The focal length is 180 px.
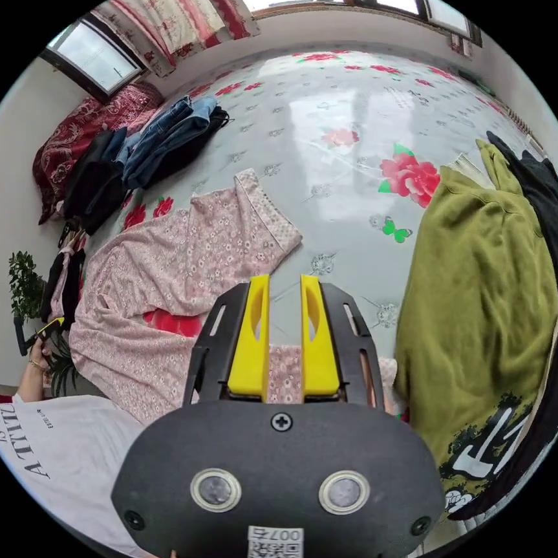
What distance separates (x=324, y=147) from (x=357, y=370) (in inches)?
13.90

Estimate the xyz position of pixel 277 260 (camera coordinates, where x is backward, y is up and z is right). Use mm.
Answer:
(-241, 25, -2)

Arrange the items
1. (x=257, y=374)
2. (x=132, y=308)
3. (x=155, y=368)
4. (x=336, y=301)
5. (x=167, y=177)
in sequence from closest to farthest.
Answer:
(x=257, y=374), (x=336, y=301), (x=155, y=368), (x=132, y=308), (x=167, y=177)

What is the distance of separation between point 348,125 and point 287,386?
0.471 meters

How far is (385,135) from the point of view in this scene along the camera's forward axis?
250 millimetres

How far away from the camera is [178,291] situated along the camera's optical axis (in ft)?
0.894

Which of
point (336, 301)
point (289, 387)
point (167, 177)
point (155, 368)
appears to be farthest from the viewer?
point (167, 177)

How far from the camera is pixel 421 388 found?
5.47 inches

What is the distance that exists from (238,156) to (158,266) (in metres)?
0.281

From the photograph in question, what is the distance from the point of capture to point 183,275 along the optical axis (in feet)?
0.922

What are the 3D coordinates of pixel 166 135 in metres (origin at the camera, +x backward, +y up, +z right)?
(-0.294, 0.337, -0.261)

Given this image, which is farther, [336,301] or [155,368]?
[155,368]

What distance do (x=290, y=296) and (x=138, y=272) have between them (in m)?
0.348

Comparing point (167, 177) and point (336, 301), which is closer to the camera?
point (336, 301)

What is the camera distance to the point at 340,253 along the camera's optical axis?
22.5 cm

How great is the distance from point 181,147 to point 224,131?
129mm

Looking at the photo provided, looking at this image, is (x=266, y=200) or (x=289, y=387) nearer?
(x=289, y=387)

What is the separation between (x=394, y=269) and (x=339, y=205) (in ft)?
0.382

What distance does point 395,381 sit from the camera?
16.6 cm

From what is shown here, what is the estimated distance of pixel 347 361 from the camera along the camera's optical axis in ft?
0.214

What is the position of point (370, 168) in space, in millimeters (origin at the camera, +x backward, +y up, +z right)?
(-243, 180, 149)

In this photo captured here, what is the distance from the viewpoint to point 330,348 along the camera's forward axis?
0.234ft

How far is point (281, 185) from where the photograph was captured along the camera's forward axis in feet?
0.909
